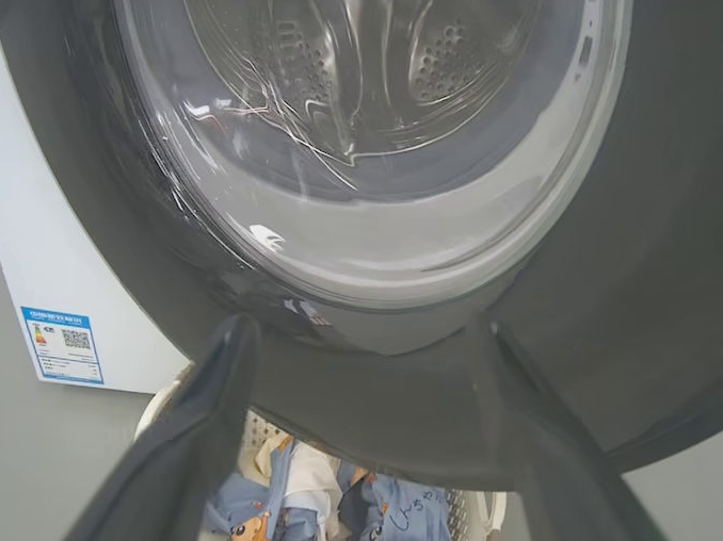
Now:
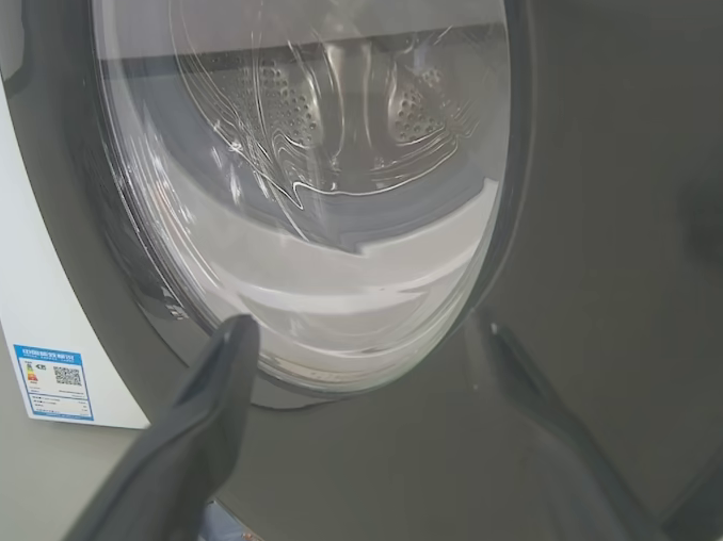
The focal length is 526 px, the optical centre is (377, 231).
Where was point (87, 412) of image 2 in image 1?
[98, 376]
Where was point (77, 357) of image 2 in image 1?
[85, 320]
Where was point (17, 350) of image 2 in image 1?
[24, 312]
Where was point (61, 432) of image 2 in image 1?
[72, 395]
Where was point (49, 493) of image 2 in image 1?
[59, 455]
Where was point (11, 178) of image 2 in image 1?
[10, 132]
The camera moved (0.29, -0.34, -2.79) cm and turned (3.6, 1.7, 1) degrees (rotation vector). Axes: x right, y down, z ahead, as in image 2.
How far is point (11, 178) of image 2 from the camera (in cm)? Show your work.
In image 1: (10, 132)
Lens distortion: too large to triangulate
Estimated depth ≈ 41.2 cm
